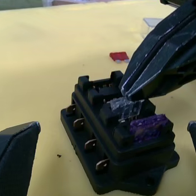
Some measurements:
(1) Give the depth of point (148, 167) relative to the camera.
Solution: 0.114 m.
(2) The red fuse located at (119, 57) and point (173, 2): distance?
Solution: 0.113 m.
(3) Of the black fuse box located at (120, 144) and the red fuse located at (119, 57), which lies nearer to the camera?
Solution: The black fuse box.
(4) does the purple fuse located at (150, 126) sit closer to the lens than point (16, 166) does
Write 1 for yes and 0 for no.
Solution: 0
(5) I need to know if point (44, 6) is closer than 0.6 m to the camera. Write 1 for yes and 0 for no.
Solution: 1
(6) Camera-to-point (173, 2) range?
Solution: 0.144 m.
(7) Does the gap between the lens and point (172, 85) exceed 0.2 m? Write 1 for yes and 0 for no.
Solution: 0
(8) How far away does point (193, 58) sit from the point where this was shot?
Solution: 0.095 m.
